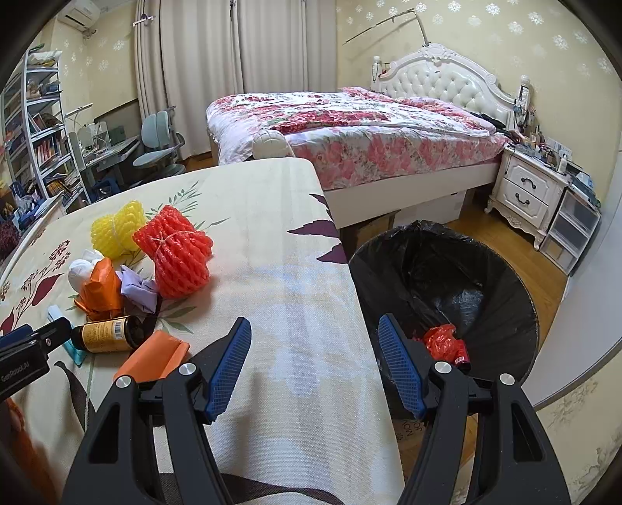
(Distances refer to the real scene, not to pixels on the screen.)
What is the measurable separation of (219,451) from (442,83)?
2.608 metres

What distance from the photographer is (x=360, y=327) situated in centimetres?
15.2

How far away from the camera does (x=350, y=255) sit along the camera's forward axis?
1.091 metres

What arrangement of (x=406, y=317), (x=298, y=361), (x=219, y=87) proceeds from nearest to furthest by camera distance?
1. (x=298, y=361)
2. (x=406, y=317)
3. (x=219, y=87)

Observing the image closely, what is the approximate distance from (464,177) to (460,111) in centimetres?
62.6

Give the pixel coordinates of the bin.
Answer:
(521, 295)

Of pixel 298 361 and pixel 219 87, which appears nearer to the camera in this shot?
pixel 298 361

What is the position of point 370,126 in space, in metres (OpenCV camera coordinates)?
(0.194, -0.461, 0.709)

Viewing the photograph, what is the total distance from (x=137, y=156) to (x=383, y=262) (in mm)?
2875

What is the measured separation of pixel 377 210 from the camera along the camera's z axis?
36.61 inches

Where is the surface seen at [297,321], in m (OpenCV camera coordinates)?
(-0.011, 0.039, 0.151)

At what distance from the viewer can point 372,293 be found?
294mm

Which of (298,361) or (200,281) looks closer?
(298,361)

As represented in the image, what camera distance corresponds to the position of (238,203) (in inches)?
10.39

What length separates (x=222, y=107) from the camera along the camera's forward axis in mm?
1430

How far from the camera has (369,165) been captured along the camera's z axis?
762 mm

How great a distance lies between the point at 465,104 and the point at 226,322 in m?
2.385

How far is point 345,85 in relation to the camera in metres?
2.667
